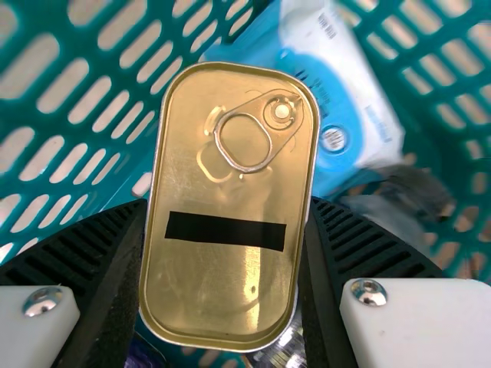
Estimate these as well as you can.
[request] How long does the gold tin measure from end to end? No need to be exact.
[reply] 11 cm.
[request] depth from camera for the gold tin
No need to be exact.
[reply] 11 cm.
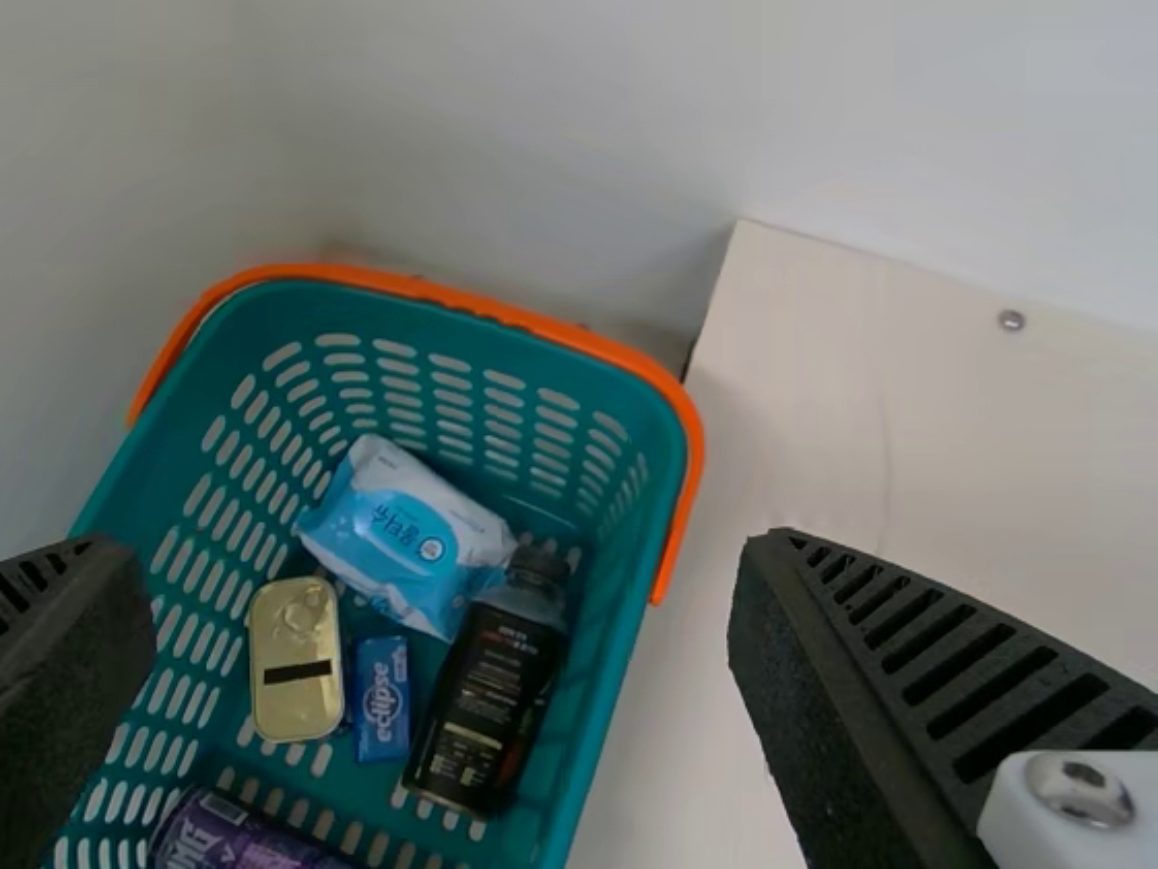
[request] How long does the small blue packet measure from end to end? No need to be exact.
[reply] 8 cm.
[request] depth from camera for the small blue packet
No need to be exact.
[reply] 51 cm.
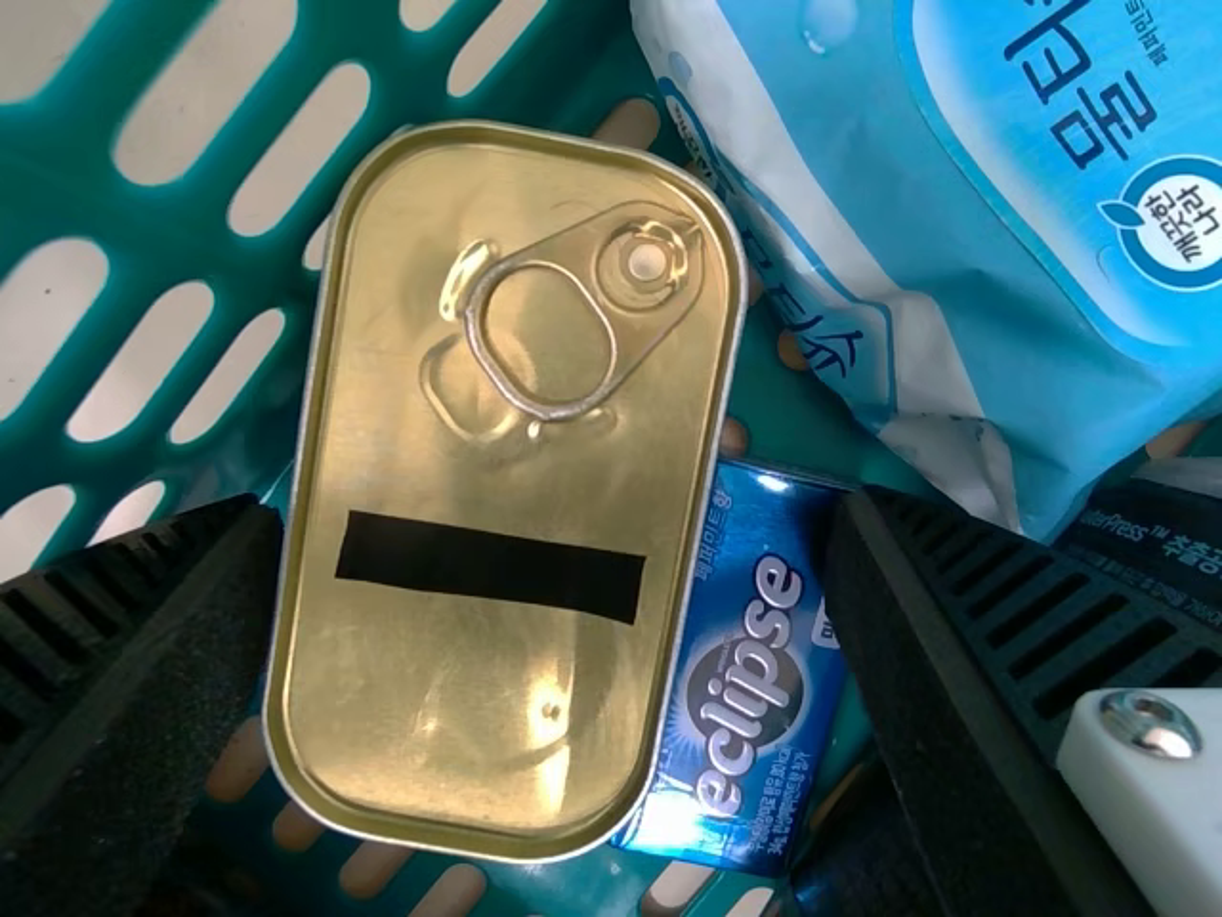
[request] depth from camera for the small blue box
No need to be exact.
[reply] 13 cm.
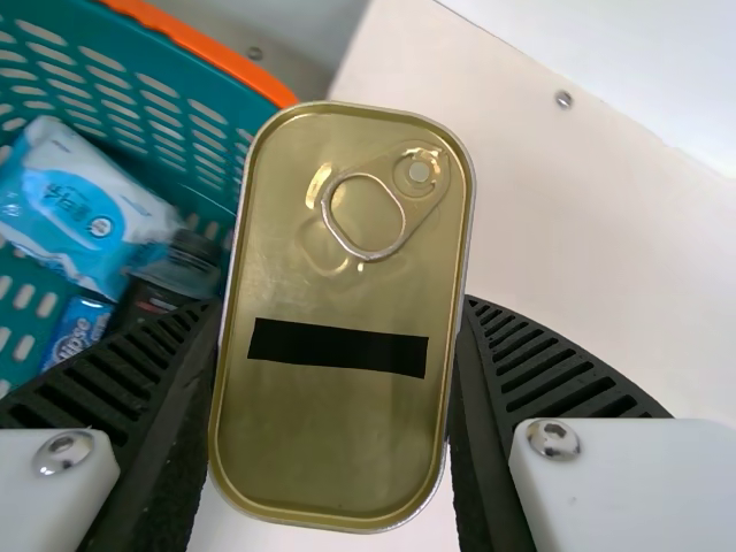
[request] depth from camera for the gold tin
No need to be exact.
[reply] 11 cm.
